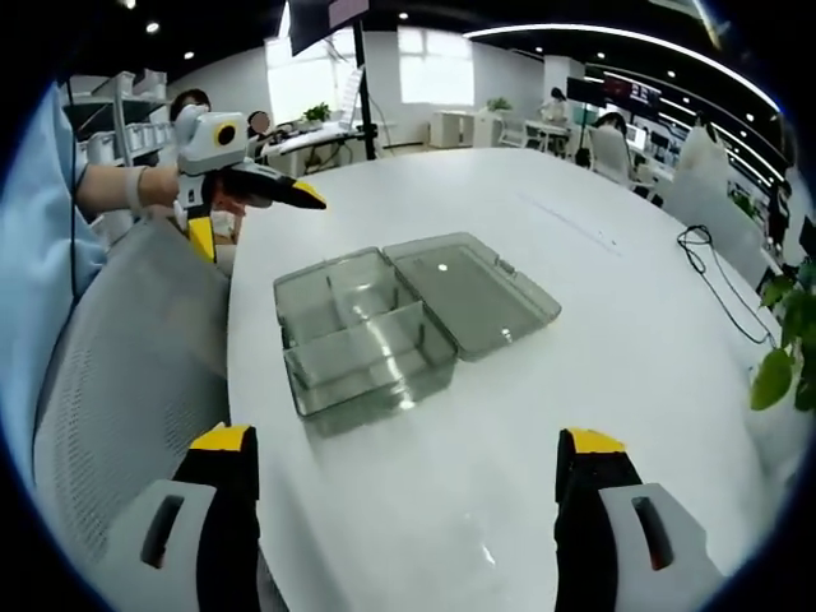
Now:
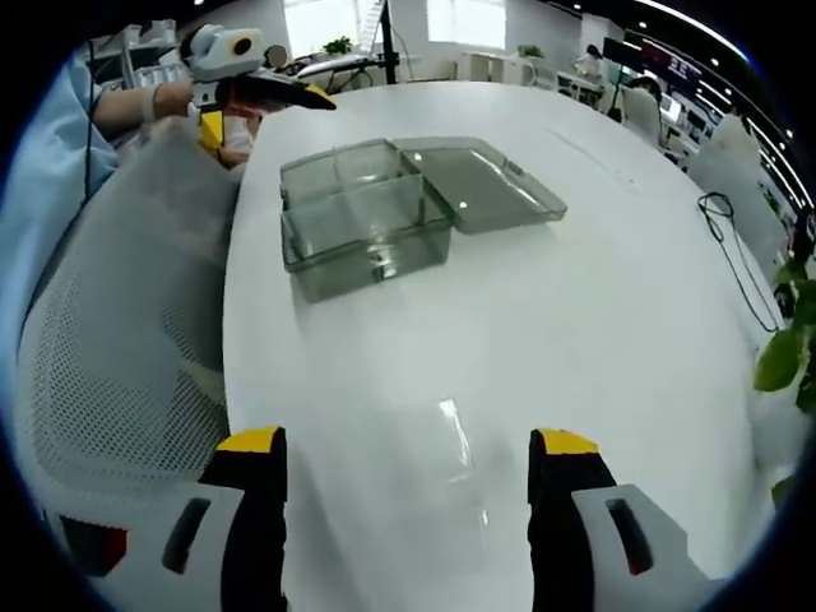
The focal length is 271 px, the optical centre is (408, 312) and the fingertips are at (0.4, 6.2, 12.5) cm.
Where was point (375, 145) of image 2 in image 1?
[367, 255]
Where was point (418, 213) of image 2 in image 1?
[419, 335]
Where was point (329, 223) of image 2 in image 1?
[333, 357]
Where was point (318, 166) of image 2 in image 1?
[311, 279]
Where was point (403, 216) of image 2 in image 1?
[403, 334]
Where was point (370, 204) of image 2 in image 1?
[371, 336]
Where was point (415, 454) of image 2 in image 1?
[443, 564]
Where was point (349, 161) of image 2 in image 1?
[342, 272]
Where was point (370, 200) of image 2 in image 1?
[371, 333]
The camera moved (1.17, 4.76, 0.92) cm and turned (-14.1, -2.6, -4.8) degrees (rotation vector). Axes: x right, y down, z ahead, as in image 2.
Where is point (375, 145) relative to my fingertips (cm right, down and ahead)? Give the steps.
Match in image 1: (367, 255)
Lens distortion: too large to triangulate
Estimated depth ≈ 24.6 cm
Right of the camera ≈ -3.5 cm
Down from the camera ≈ -17.6 cm
From the fingertips = (right, down, depth) - fingertips = (-3.5, -17.6, 24.6) - (0.4, 6.2, 12.5) = (-3.9, -23.8, 12.1) cm
If I closed now, would that point be between the fingertips? no
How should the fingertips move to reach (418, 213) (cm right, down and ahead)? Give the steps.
Match in image 1: (419, 335)
Lens distortion: too large to triangulate
Estimated depth ≈ 22.0 cm
Right of the camera ≈ 0.9 cm
Down from the camera ≈ -8.4 cm
From the fingertips = (right, down, depth) - fingertips = (0.9, -8.4, 22.0) - (0.4, 6.2, 12.5) = (0.5, -14.6, 9.5) cm
If I closed now, would that point be between the fingertips? no
